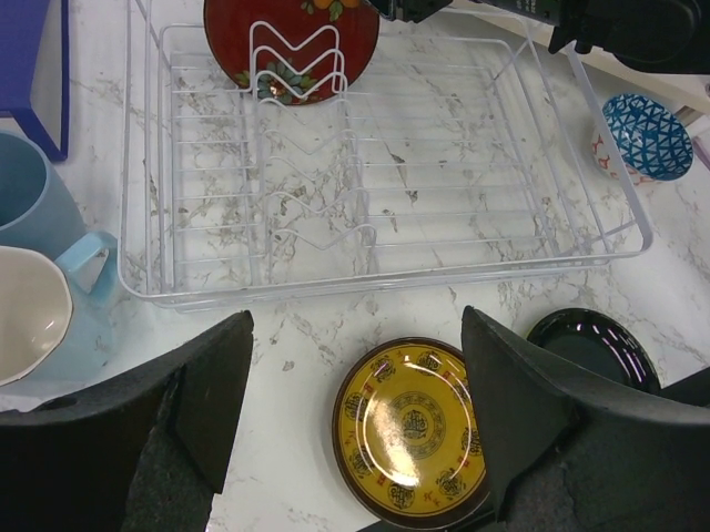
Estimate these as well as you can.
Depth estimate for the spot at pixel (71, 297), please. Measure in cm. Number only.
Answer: 25
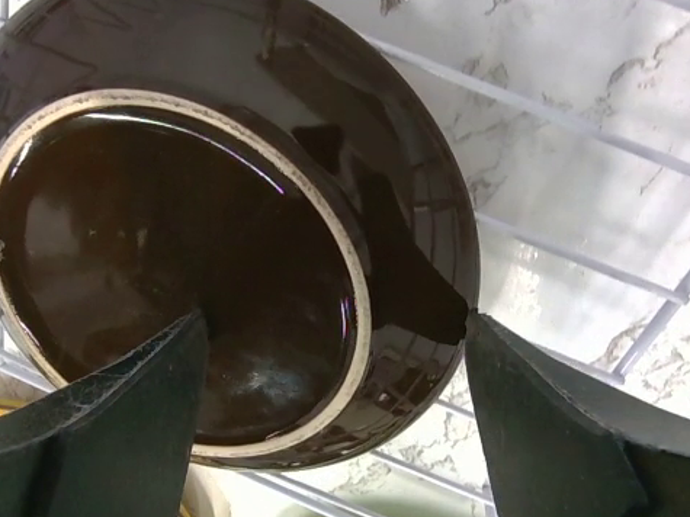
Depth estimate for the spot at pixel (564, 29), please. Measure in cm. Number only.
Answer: 14
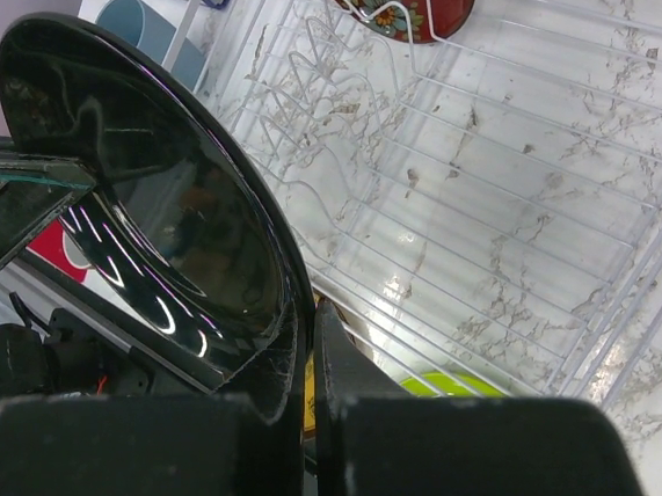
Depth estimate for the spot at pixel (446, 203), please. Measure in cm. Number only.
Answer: 39
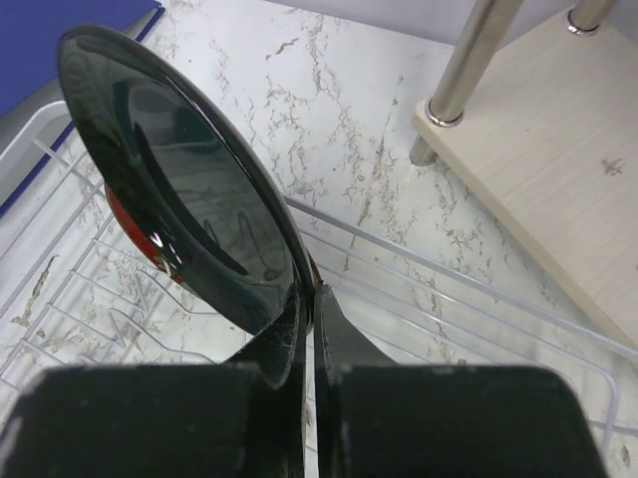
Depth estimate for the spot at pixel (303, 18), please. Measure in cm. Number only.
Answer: 42
